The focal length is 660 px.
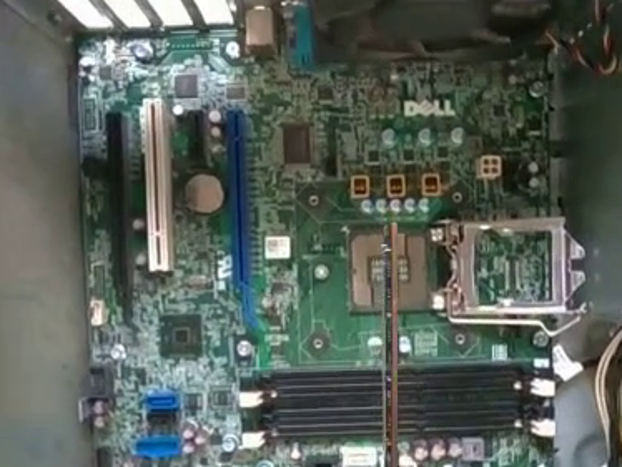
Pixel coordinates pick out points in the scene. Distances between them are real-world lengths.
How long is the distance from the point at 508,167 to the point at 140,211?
0.632ft

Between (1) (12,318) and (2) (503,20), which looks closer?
(2) (503,20)

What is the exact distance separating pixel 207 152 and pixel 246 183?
2.6 cm

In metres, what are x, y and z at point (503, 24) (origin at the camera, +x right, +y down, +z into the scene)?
(0.075, -0.081, 0.259)

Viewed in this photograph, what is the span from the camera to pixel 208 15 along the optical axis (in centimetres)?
33.7

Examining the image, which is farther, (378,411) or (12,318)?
(378,411)

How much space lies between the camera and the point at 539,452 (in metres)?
0.339

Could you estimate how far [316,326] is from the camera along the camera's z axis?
13.61 inches

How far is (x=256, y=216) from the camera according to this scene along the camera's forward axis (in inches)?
13.76

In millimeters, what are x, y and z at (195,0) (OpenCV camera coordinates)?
(-53, -108, 321)

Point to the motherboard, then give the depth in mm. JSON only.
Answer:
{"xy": [311, 173], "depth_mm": 349}

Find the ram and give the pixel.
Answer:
(391, 366)

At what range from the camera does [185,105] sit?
1.156 ft

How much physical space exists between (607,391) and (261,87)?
24.6cm

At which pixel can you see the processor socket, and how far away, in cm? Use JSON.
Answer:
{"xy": [370, 266], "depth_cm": 34.5}

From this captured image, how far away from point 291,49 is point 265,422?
0.193 meters

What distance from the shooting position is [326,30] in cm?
26.4

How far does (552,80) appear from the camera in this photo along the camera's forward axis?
0.352 m

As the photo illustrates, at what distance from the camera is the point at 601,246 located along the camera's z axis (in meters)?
0.299

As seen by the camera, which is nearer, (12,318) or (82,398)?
(12,318)
